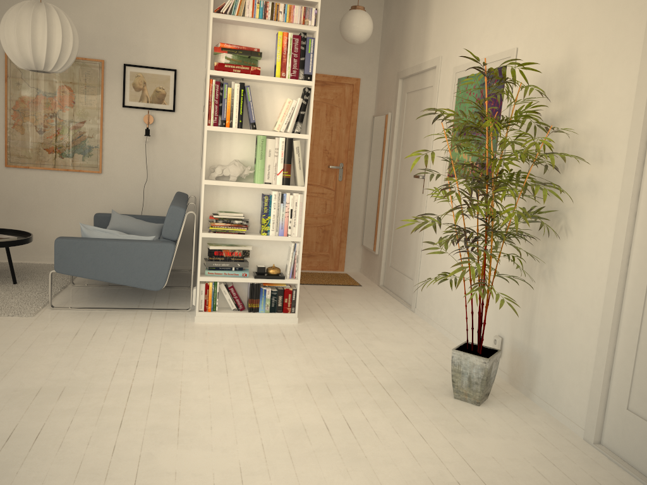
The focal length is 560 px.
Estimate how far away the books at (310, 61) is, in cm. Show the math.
Edges: (310, 37), (307, 80)
Actual size ≈ 29.7 cm
Size in the image = √((310 - 307)² + (80 - 37)²) = 43 px
Distance from the camera = focal length · actual size / size in the image = 560 · 29.7 / 43 = 386.8 cm
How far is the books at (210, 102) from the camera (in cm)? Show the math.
Edges: (211, 78), (208, 125)
Actual size ≈ 31.8 cm
Size in the image = √((211 - 208)² + (125 - 78)²) = 47 px
Distance from the camera = focal length · actual size / size in the image = 560 · 31.8 / 47 = 378.9 cm
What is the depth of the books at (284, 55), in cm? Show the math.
Edges: (285, 32), (283, 78)
Actual size ≈ 31.7 cm
Size in the image = √((285 - 283)² + (78 - 32)²) = 46 px
Distance from the camera = focal length · actual size / size in the image = 560 · 31.7 / 46 = 385.9 cm
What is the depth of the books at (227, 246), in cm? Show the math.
Edges: (207, 246), (252, 248)
Actual size ≈ 31.3 cm
Size in the image = √((252 - 207)² + (248 - 246)²) = 45 px
Distance from the camera = focal length · actual size / size in the image = 560 · 31.3 / 45 = 389.5 cm
